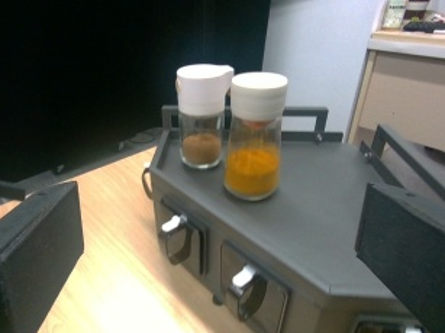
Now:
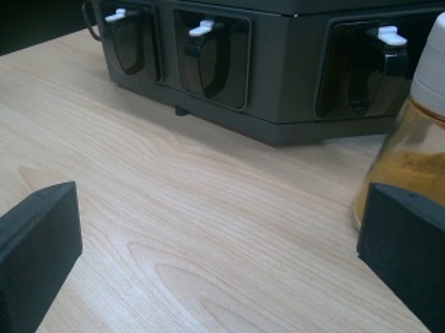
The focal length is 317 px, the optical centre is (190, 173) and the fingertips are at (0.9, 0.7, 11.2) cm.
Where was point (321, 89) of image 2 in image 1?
out of view
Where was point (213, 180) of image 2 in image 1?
out of view
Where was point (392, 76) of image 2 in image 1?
out of view
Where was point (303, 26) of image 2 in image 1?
[333, 317]
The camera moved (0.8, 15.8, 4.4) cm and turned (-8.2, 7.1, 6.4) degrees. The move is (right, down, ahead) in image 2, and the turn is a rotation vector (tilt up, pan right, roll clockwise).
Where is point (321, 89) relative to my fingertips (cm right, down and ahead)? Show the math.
In image 1: out of view, so can't triangulate
Estimated depth ≈ 23.4 cm
Right of the camera = (x - centre x) · depth / focal length = (321 - 190) · 23.4 / 317 = 9.7 cm
Down from the camera = (y - centre y) · depth / focal length = (89 - 173) · 23.4 / 317 = -6.2 cm
From the fingertips = (right, down, depth) - fingertips = (9.7, -6.2, 23.4) - (0.9, 0.7, 11.2) = (8.8, -6.9, 12.2) cm
Between the fingers? no
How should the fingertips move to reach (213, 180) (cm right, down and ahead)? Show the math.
In image 1: out of view, so can't triangulate
Estimated depth ≈ 25.7 cm
Right of the camera = (x - centre x) · depth / focal length = (213 - 190) · 25.7 / 317 = 1.9 cm
Down from the camera = (y - centre y) · depth / focal length = (180 - 173) · 25.7 / 317 = 0.6 cm
From the fingertips = (right, down, depth) - fingertips = (1.9, 0.6, 25.7) - (0.9, 0.7, 11.2) = (1.0, -0.1, 14.5) cm
Between the fingers? no
